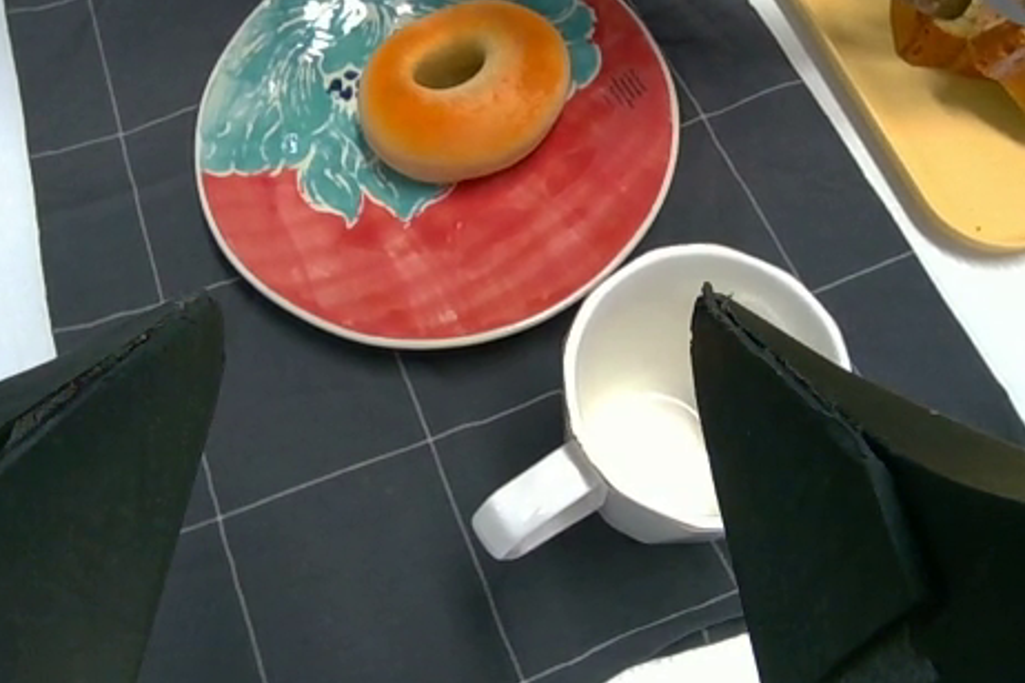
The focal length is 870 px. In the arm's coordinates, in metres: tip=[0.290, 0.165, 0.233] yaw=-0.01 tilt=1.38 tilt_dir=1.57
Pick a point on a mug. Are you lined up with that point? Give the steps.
Mug: at (633, 460)
Spot straight below the gripper: (484, 517)
Offset right in the picture ≈ 0.047 m
Offset up in the picture ≈ 0.004 m
Picture right, in the arm's axes = (cos(yaw), sin(yaw)) = (cos(-0.01), sin(-0.01)) = (1.000, -0.010)
Picture up, in the arm's axes = (-sin(yaw), cos(yaw)) = (0.010, 1.000)
Move = offset right × picture right + offset up × picture up = 0.047 × (1.000, -0.010) + 0.004 × (0.010, 1.000) = (0.047, 0.004) m
New position = tip + move = (0.290, 0.165) + (0.047, 0.004) = (0.337, 0.169) m
Length of the move = √(0.047² + 0.004²) = 0.047 m
Lined up (within 0.02 m)? 0.047 ≥ 0.02, so no
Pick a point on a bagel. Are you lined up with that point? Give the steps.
Bagel: at (464, 87)
Spot straight below the gripper: (484, 517)
Offset right in the picture ≈ -0.010 m
Offset up in the picture ≈ 0.170 m
Picture right, in the arm's axes = (cos(yaw), sin(yaw)) = (cos(-0.01), sin(-0.01)) = (1.000, -0.010)
Picture up, in the arm's axes = (-sin(yaw), cos(yaw)) = (0.010, 1.000)
Move = offset right × picture right + offset up × picture up = -0.010 × (1.000, -0.010) + 0.170 × (0.010, 1.000) = (-0.008, 0.170) m
New position = tip + move = (0.290, 0.165) + (-0.008, 0.170) = (0.282, 0.335) m
Length of the move = √((-0.008)² + 0.170²) = 0.170 m
Lined up (within 0.02 m)? 0.170 ≥ 0.02, so no
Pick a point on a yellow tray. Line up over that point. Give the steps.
Yellow tray: at (992, 180)
Spot straight below the gripper: (484, 517)
Offset right in the picture ≈ 0.232 m
Offset up in the picture ≈ 0.147 m
Picture right, in the arm's axes = (cos(yaw), sin(yaw)) = (cos(-0.01), sin(-0.01)) = (1.000, -0.010)
Picture up, in the arm's axes = (-sin(yaw), cos(yaw)) = (0.010, 1.000)
Move = offset right × picture right + offset up × picture up = 0.232 × (1.000, -0.010) + 0.147 × (0.010, 1.000) = (0.233, 0.145) m
New position = tip + move = (0.290, 0.165) + (0.233, 0.145) = (0.523, 0.310) m
Length of the move = √(0.233² + 0.145²) = 0.274 m
Lined up before the move (within 0.02 m)? 0.274 ≥ 0.02, so no
